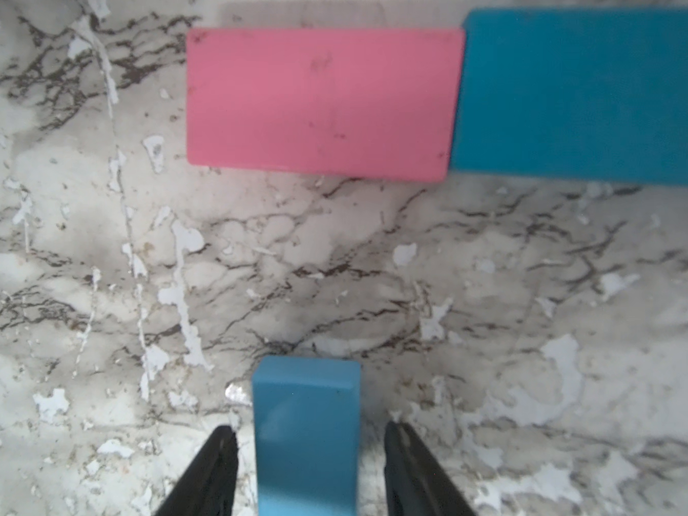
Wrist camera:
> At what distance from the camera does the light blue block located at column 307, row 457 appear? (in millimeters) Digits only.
91
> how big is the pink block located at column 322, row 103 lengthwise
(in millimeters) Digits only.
60
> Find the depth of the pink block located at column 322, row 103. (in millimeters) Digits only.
76
